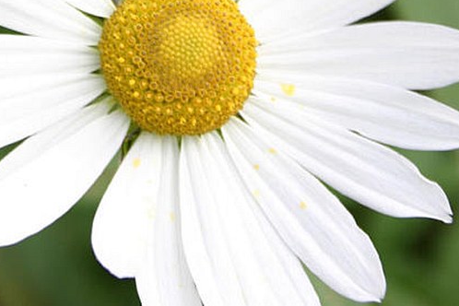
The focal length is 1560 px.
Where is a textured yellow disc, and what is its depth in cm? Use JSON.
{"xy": [179, 57], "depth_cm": 18.4}
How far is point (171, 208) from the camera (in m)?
0.18
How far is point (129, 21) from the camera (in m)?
0.18
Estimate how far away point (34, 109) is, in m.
0.18
